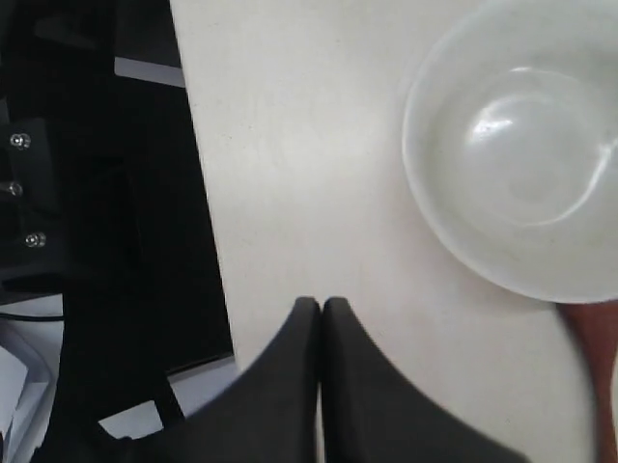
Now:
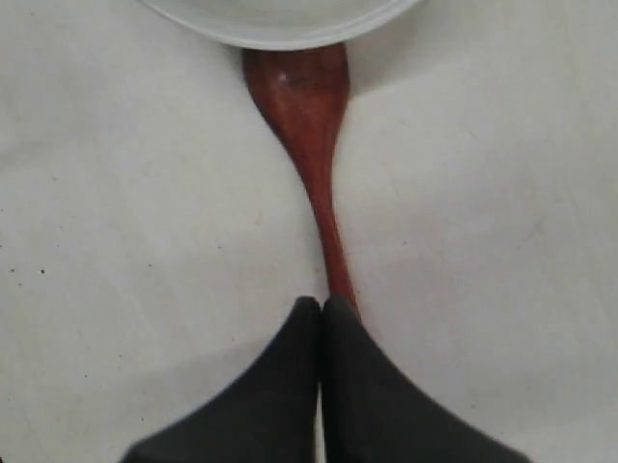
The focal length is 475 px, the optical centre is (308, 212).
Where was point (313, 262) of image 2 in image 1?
[583, 448]
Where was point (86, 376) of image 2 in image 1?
out of view
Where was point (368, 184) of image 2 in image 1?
out of view
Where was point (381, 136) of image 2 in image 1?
out of view
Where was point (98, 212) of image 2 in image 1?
[410, 371]
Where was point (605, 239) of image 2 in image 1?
out of view
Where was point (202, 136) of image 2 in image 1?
[507, 328]
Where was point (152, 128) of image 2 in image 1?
[468, 314]
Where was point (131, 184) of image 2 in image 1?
[442, 354]
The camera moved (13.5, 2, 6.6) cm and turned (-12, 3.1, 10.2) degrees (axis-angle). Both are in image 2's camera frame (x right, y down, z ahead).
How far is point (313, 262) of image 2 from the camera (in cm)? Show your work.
Match in image 1: (583, 448)
Lens distortion: small
With the camera's turn undone = (583, 448) rotated by (12, -3.1, -10.2) degrees = (559, 286)
Disparity in x = 559 − 313 = 246 px
Pixels from centre = 559 − 308 = 251 px
Depth = (focal length × move right − pixels from centre × move ahead) / disparity = (475 × 13.5 − 251 × 6.6) / 246 = (6412.5 − 1656.6) / 246 = 4755.9 / 246 = 19.3 cm
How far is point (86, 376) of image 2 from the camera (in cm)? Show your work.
Match in image 1: out of view, so can't triangulate
Depth ≈ 21.0 cm
